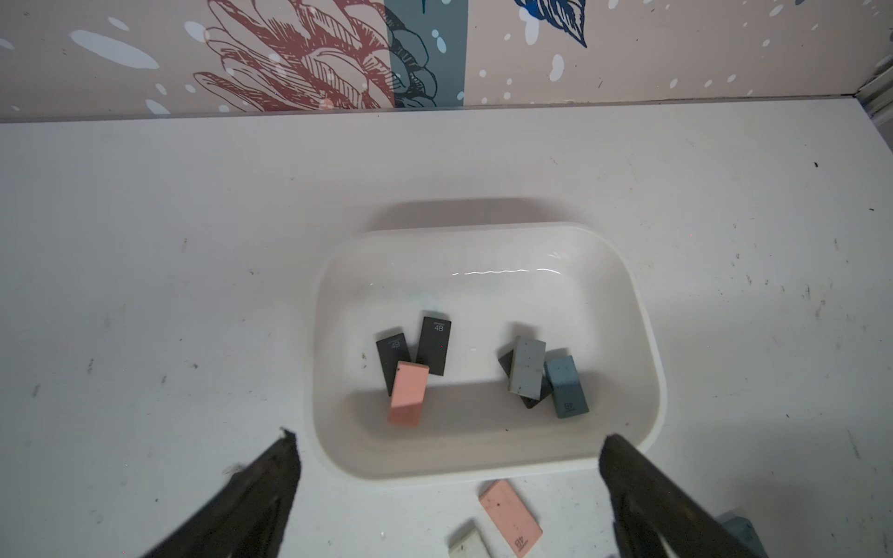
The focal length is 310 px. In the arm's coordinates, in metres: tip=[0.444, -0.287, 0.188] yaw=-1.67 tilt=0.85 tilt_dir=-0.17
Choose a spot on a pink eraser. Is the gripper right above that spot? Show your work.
Pink eraser: pixel (410, 380)
Where the gripper would land: (428, 421)
Error right in the picture ~ -0.015 m
Error up in the picture ~ 0.029 m
Picture right, in the arm's axes = (cos(yaw), sin(yaw)) = (cos(-1.67), sin(-1.67)) = (-0.099, -0.995)
Picture up, in the arm's axes = (-sin(yaw), cos(yaw)) = (0.995, -0.099)
Move = error right * picture right + error up * picture up = -0.015 * (-0.099, -0.995) + 0.029 * (0.995, -0.099) = (0.030, 0.012) m
Target = tip + move = (0.444, -0.287) + (0.030, 0.012) = (0.474, -0.275) m
Length of the move = sqrt(0.030**2 + 0.012**2) = 0.032 m
Lined up (within 0.02 m)? 0.032 >= 0.02, so no
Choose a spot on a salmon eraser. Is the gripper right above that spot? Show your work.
Salmon eraser: pixel (507, 510)
Where the gripper would land: (428, 421)
Error right in the picture ~ 0.059 m
Error up in the picture ~ -0.057 m
Picture right, in the arm's axes = (cos(yaw), sin(yaw)) = (cos(-1.67), sin(-1.67)) = (-0.099, -0.995)
Picture up, in the arm's axes = (-sin(yaw), cos(yaw)) = (0.995, -0.099)
Move = error right * picture right + error up * picture up = 0.059 * (-0.099, -0.995) + (-0.057) * (0.995, -0.099) = (-0.063, -0.053) m
Target = tip + move = (0.444, -0.287) + (-0.063, -0.053) = (0.381, -0.340) m
Length of the move = sqrt((-0.063)**2 + (-0.053)**2) = 0.082 m
Lined up (within 0.02 m)? 0.082 >= 0.02, so no
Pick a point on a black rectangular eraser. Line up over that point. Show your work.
Black rectangular eraser: pixel (435, 328)
Where the gripper would land: (428, 421)
Error right in the picture ~ 0.005 m
Error up in the picture ~ 0.070 m
Picture right, in the arm's axes = (cos(yaw), sin(yaw)) = (cos(-1.67), sin(-1.67)) = (-0.099, -0.995)
Picture up, in the arm's axes = (-sin(yaw), cos(yaw)) = (0.995, -0.099)
Move = error right * picture right + error up * picture up = 0.005 * (-0.099, -0.995) + 0.070 * (0.995, -0.099) = (0.069, -0.012) m
Target = tip + move = (0.444, -0.287) + (0.069, -0.012) = (0.513, -0.299) m
Length of the move = sqrt(0.069**2 + (-0.012)**2) = 0.070 m
Already lined up (within 0.02 m)? 0.070 >= 0.02, so no
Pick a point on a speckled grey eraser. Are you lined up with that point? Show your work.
Speckled grey eraser: pixel (525, 380)
Where the gripper would land: (428, 421)
Error right in the picture ~ 0.078 m
Error up in the picture ~ 0.029 m
Picture right, in the arm's axes = (cos(yaw), sin(yaw)) = (cos(-1.67), sin(-1.67)) = (-0.099, -0.995)
Picture up, in the arm's axes = (-sin(yaw), cos(yaw)) = (0.995, -0.099)
Move = error right * picture right + error up * picture up = 0.078 * (-0.099, -0.995) + 0.029 * (0.995, -0.099) = (0.021, -0.080) m
Target = tip + move = (0.444, -0.287) + (0.021, -0.080) = (0.465, -0.367) m
Length of the move = sqrt(0.021**2 + (-0.080)**2) = 0.083 m
Lined up (within 0.02 m)? 0.083 >= 0.02, so no
